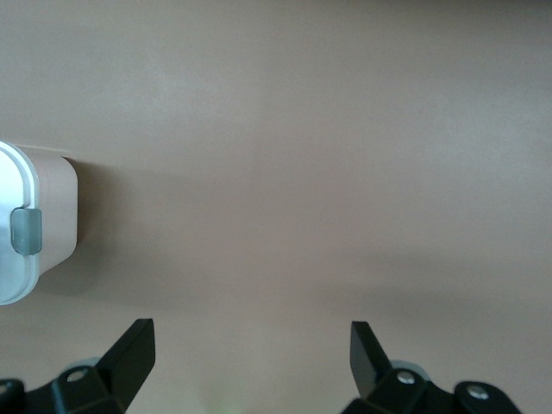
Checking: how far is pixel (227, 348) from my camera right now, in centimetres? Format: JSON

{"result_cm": 63.8}

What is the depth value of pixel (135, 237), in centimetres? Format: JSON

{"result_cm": 60.9}

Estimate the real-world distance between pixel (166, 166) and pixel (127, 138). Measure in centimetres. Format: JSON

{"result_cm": 8.4}

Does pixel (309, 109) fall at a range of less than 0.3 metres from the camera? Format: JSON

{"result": false}

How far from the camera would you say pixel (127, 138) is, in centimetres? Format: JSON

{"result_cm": 58.0}

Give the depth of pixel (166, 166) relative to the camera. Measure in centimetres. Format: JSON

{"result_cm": 58.6}

